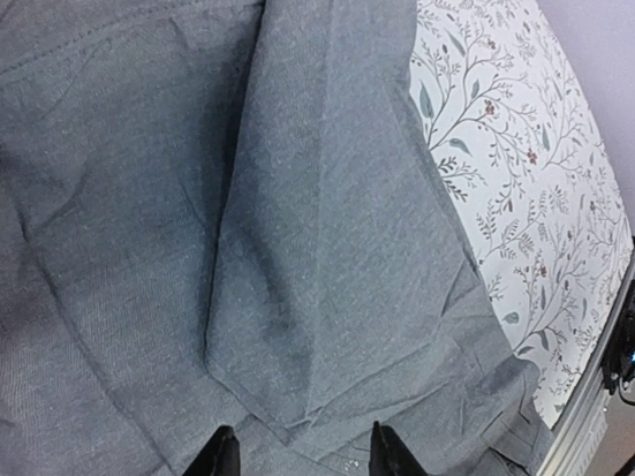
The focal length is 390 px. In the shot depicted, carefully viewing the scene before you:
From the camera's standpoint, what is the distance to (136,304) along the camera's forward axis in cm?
17.1

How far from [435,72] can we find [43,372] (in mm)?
337

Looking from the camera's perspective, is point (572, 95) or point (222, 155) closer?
point (222, 155)

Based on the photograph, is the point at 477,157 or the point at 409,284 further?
the point at 477,157

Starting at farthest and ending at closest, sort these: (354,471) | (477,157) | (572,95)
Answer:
(572,95), (477,157), (354,471)

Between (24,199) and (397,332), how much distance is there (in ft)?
0.727

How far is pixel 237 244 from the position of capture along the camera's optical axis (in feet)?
0.614

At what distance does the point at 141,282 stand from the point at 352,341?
4.75 inches

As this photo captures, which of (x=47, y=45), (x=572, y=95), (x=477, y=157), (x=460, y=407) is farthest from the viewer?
(x=572, y=95)

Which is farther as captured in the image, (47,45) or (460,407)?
(460,407)

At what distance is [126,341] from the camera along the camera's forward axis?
167mm

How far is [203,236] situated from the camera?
192 millimetres

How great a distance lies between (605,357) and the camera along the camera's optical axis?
407mm

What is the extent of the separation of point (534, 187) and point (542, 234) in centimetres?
4.7

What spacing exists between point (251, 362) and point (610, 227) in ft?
1.734

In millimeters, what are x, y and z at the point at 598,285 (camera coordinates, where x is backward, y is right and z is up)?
(-413, 360, -59)

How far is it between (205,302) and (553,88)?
48.2cm

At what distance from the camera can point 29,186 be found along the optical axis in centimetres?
15.1

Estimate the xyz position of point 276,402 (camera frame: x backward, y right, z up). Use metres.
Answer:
(-0.198, -0.022, -0.088)

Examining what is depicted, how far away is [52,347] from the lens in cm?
14.9

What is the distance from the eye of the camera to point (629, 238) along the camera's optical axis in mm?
505

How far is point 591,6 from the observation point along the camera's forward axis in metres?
0.420

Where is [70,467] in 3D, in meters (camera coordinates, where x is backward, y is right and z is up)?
(-0.142, -0.119, -0.112)
